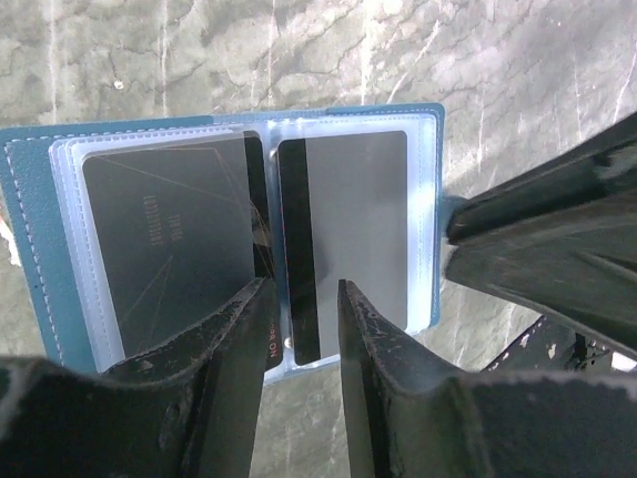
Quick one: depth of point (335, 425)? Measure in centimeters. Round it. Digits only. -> 20
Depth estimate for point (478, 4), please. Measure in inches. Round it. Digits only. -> 8
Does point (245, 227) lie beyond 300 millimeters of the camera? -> nope
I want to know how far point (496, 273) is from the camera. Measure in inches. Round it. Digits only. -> 5
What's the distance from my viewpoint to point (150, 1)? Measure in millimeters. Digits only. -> 124
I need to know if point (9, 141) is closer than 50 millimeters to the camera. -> nope
